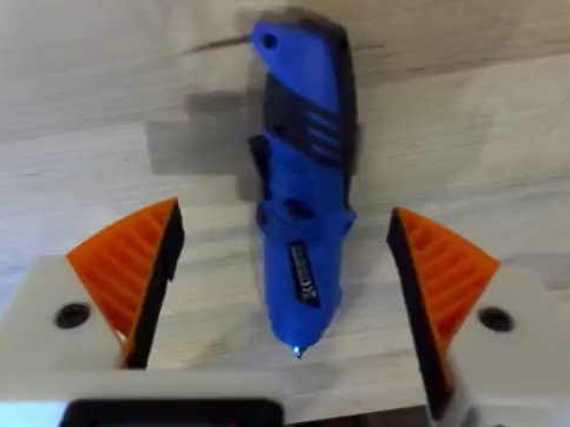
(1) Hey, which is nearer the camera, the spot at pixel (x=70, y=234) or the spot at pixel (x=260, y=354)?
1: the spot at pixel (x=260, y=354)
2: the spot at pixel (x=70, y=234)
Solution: 2
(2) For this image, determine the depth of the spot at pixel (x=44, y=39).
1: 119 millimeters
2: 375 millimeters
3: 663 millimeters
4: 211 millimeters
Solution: 4
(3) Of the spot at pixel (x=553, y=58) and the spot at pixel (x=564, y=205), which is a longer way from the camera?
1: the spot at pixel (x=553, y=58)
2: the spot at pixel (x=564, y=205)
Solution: 2
